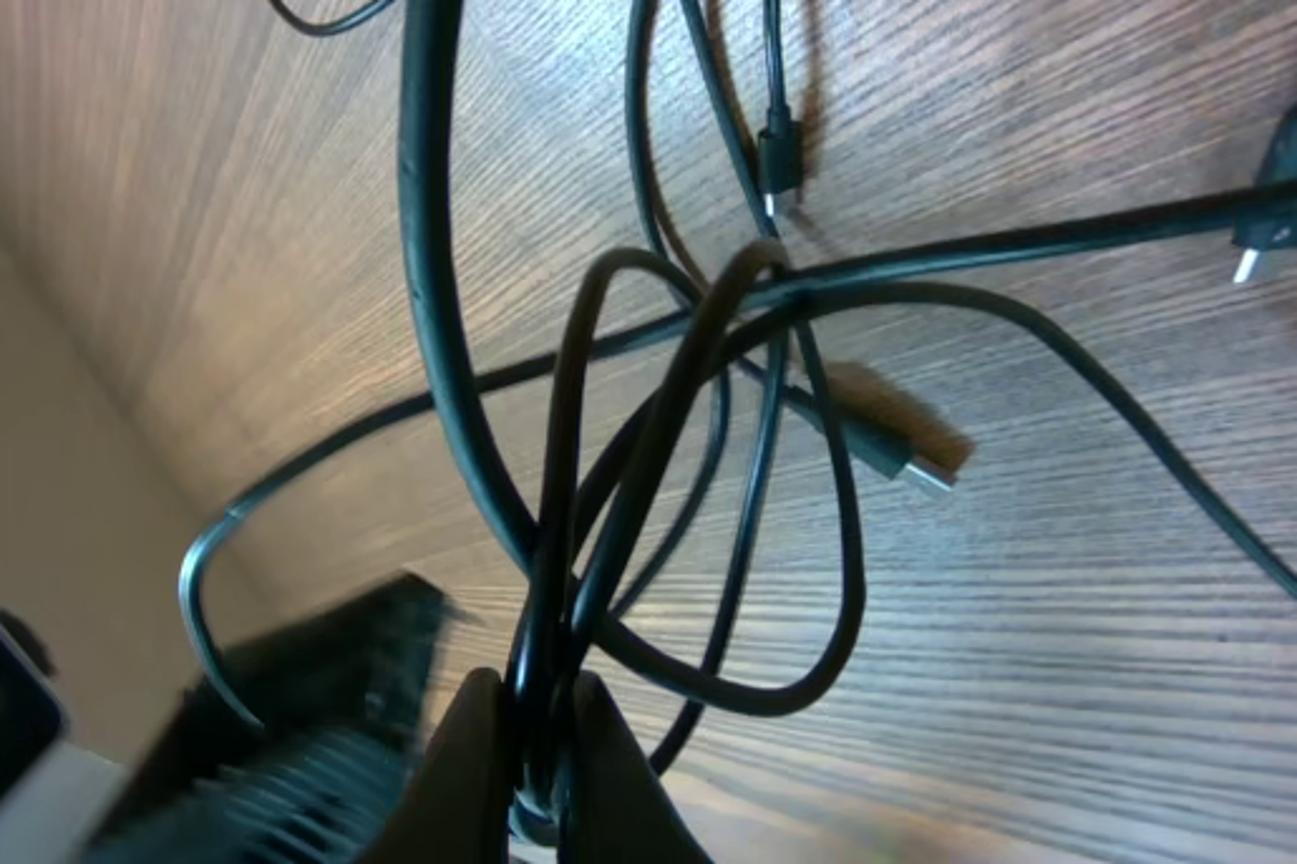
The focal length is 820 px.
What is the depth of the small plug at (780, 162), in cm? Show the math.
Physical span ≈ 2.1 cm
Edge pixels: (780, 107), (780, 195)
Span in the image = 195 − 107 = 88 px
Distance from the camera = focal length × physical span ÷ span in the image = 820 × 2.1 ÷ 88 = 19.6 cm
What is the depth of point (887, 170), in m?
0.187
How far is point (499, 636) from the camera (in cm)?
47.5
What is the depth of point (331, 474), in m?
0.510
